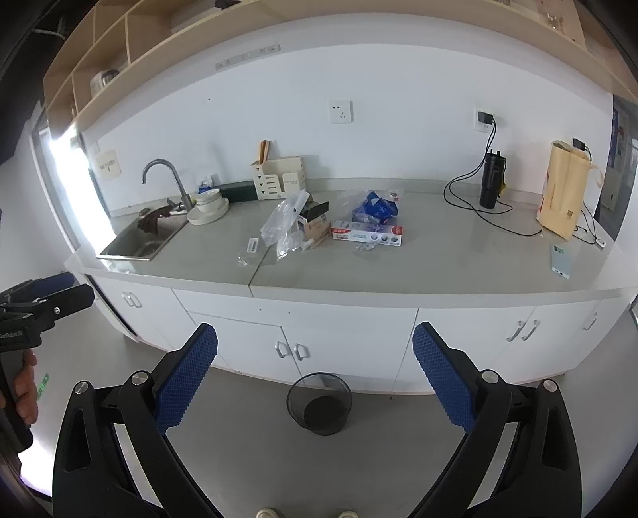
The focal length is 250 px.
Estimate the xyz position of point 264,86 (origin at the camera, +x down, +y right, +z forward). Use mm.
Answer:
(-687, -206, 766)

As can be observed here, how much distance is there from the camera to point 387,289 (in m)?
0.539

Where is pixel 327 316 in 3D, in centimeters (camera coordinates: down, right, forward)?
(15.2, 2.6, 65.5)

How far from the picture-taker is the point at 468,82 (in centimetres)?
58.5

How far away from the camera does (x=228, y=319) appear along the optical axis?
781 mm

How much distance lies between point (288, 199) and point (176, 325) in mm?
757

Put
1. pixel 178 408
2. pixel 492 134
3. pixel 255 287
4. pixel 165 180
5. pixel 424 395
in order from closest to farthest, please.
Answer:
pixel 178 408 → pixel 255 287 → pixel 492 134 → pixel 424 395 → pixel 165 180

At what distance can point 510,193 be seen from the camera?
0.798m

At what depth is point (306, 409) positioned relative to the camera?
100.4 centimetres

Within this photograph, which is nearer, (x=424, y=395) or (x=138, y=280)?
(x=138, y=280)

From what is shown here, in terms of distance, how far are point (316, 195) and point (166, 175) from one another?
88.1 centimetres

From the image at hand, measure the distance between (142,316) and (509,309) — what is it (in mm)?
1540

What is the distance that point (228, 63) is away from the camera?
0.704 meters

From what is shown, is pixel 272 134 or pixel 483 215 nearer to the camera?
pixel 483 215

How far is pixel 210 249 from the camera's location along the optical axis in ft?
2.510

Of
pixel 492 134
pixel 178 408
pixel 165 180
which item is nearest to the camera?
pixel 178 408

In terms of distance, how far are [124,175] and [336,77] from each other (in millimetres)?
1414

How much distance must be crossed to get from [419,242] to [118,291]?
1.337 meters

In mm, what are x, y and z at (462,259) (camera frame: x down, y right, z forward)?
(-4, 389, 576)

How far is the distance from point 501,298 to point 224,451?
126.5 centimetres

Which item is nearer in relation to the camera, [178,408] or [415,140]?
[178,408]

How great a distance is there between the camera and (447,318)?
22.56 inches

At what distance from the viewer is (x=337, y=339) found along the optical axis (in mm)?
723
